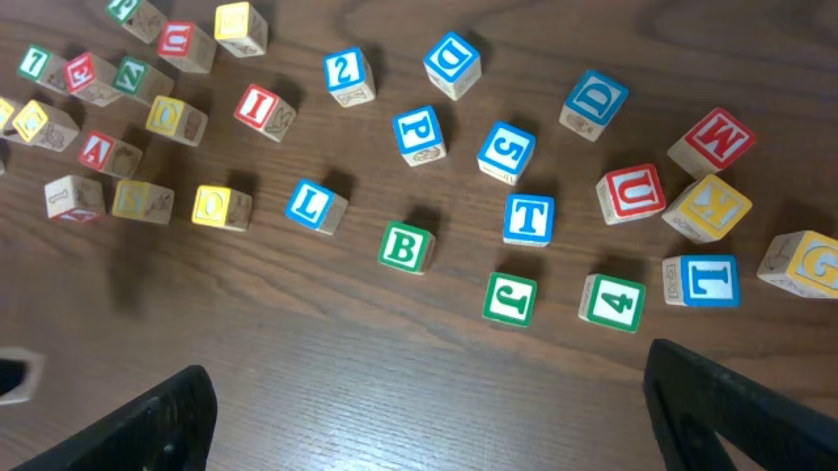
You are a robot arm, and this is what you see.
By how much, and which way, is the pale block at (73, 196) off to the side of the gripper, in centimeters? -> Left by 28.9 centimeters.
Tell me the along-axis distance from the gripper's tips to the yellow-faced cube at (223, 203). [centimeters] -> 23.0 centimeters.
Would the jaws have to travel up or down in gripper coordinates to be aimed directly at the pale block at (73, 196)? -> Down.
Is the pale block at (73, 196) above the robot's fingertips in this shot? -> Yes.
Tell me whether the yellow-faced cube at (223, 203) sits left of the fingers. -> Yes.
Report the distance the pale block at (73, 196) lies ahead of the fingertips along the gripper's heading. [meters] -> 0.261 meters.
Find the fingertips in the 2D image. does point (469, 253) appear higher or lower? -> Higher.
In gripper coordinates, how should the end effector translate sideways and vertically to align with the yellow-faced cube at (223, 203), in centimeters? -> Left by 14.7 centimeters; down by 4.2 centimeters.
